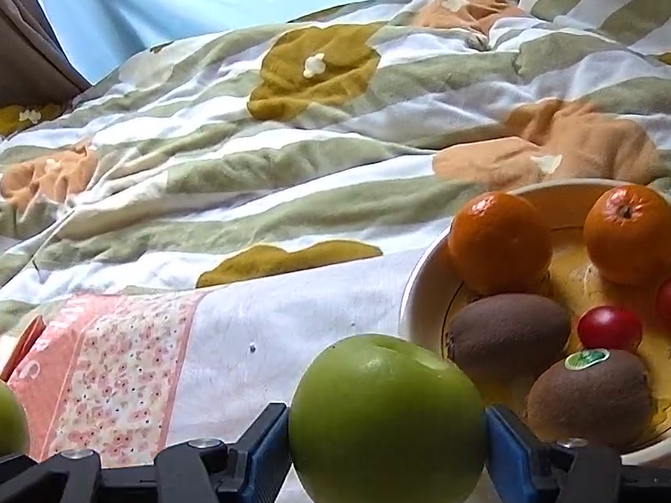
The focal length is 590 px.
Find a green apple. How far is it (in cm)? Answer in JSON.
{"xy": [385, 424], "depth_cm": 11.7}
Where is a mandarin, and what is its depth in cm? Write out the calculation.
Pixel: (499, 236)
Edge pixels: (448, 246), (551, 239)
Apparent span = sqrt((551 - 448)^2 + (246 - 239)^2) = 103 px
True span ≈ 6.0 cm
Distance = focal length * true span / apparent span = 590 * 6.0 / 103 = 34.4 cm
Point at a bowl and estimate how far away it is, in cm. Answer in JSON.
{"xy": [434, 286], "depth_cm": 35.1}
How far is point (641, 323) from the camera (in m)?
0.31
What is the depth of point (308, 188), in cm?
79.6
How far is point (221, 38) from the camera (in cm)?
111.9
